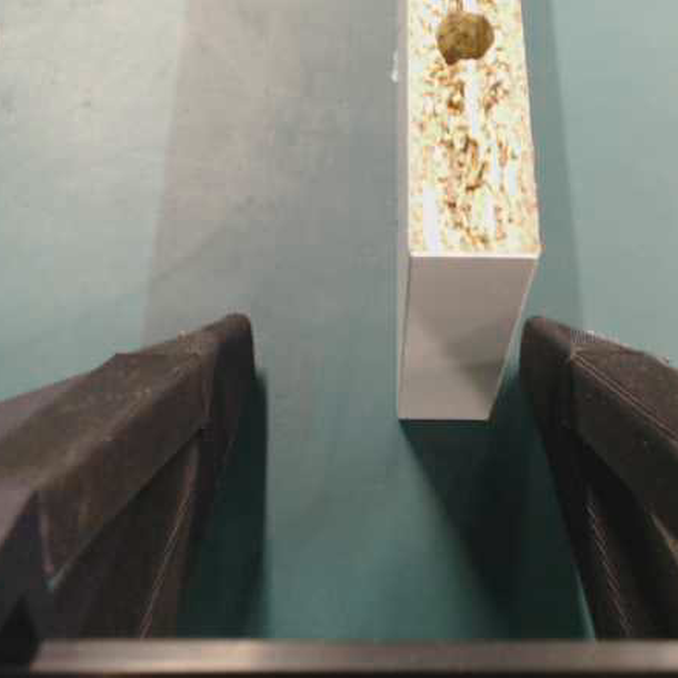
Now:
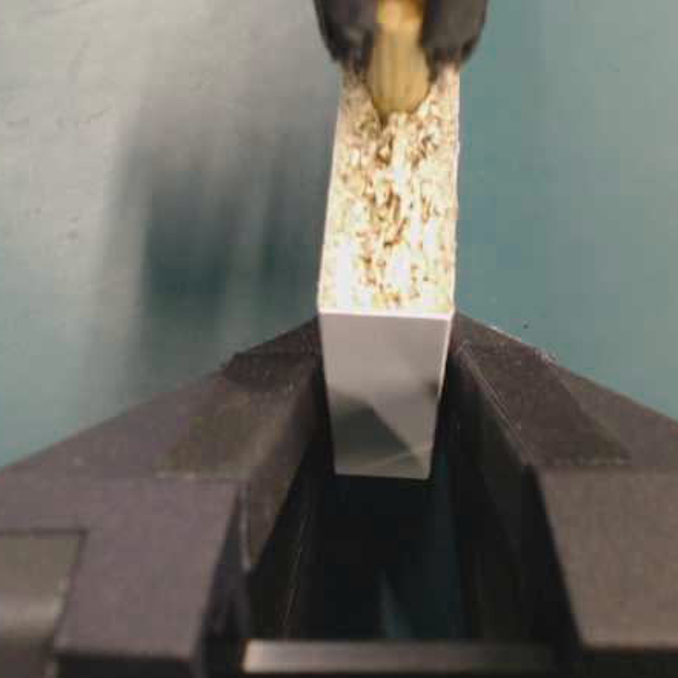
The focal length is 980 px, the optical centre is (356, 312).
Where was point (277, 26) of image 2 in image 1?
out of view
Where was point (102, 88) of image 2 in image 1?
out of view
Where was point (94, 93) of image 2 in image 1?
out of view
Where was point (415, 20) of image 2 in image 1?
out of view
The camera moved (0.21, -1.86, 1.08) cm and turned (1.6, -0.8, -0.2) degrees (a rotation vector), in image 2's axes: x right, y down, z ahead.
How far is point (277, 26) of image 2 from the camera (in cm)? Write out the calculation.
Same point in image 1: out of view, so can't triangulate
Estimated depth ≈ 17.8 cm
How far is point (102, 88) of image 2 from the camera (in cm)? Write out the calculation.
Same point in image 1: out of view, so can't triangulate
Estimated depth ≈ 17.0 cm
